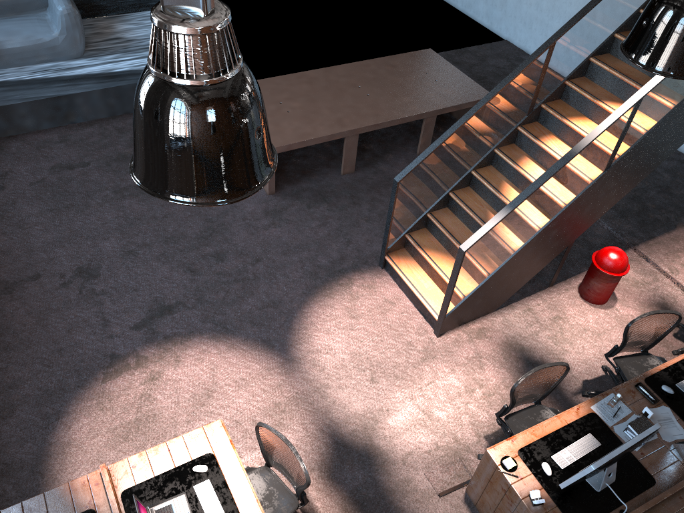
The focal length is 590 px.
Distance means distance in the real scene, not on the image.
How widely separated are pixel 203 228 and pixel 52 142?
2843mm

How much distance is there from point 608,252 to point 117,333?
5.30m

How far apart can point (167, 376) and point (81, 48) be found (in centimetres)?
591

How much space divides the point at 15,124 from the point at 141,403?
5.01 m

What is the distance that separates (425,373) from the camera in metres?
5.99

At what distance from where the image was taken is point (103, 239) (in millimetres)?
6989

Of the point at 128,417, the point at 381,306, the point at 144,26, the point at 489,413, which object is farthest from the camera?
the point at 144,26

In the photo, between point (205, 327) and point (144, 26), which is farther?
point (144, 26)

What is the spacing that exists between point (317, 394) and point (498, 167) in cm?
322

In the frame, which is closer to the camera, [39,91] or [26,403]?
[26,403]

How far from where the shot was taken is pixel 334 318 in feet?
21.0

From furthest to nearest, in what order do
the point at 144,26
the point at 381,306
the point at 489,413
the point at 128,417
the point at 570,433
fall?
the point at 144,26, the point at 381,306, the point at 489,413, the point at 128,417, the point at 570,433

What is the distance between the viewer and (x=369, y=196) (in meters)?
7.97

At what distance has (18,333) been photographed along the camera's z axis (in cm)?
594

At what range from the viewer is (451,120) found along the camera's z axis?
956cm

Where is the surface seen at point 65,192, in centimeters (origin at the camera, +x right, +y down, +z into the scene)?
(-352, -81, 753)

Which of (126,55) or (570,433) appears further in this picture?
(126,55)

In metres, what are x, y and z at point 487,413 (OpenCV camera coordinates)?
(1.40, 1.51, 5.71)

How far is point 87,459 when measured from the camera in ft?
16.6

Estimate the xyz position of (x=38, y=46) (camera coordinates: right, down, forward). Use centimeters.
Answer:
(-447, -309, 871)

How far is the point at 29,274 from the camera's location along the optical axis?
256 inches

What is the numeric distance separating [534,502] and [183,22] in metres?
4.13

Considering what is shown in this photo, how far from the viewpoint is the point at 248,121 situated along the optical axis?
165cm
